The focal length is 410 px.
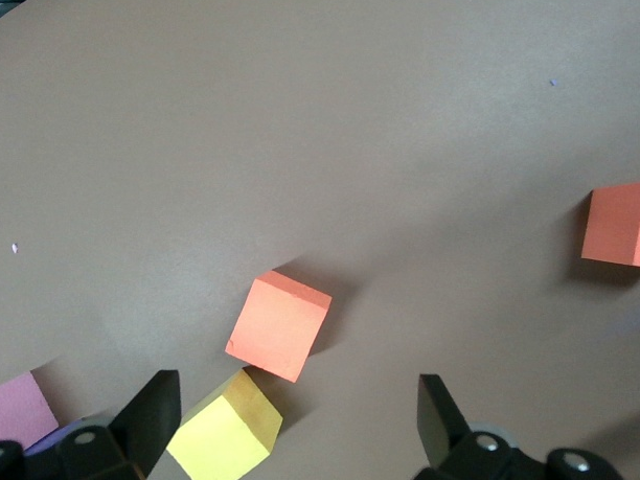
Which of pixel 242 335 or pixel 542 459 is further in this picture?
pixel 542 459

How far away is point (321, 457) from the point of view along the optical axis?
0.37 meters

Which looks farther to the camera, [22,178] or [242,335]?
[22,178]

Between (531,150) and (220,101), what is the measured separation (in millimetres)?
272

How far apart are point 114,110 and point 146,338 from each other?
210 mm

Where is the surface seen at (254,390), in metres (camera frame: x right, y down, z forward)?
(-0.058, 0.133, 0.358)

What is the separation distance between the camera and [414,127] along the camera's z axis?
0.35 meters

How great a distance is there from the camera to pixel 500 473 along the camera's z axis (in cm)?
9.3

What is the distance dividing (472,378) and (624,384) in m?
0.13

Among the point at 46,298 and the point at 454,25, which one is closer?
the point at 454,25

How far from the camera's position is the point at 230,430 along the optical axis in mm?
309

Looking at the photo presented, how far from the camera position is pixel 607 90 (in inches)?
13.07

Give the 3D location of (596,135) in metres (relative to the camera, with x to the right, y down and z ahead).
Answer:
(0.232, -0.088, 0.334)

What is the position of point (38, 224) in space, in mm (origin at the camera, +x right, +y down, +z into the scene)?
(-262, -15, 377)

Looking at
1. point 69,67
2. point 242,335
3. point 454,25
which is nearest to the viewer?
point 242,335

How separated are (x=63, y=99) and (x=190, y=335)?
0.24 metres

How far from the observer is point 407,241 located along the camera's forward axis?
13.81 inches

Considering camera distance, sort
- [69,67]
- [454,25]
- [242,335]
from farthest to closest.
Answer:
1. [69,67]
2. [454,25]
3. [242,335]

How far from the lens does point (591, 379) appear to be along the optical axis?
0.34 m

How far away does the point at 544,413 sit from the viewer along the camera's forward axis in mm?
347

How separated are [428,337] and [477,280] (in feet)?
0.21

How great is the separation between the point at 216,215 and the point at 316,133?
0.11 meters

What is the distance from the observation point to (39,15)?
1.208 feet
